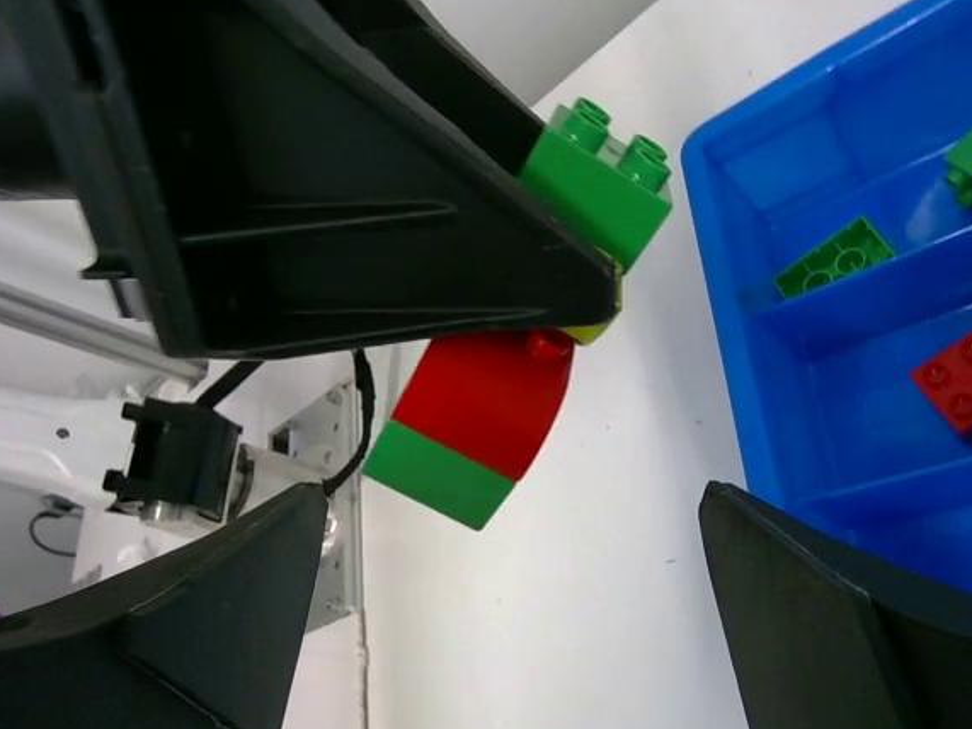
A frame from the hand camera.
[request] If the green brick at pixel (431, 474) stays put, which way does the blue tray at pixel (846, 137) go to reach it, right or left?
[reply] Left
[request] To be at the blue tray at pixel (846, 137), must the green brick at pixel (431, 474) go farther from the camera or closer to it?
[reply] Farther
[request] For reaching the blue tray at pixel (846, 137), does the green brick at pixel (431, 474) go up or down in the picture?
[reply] Up
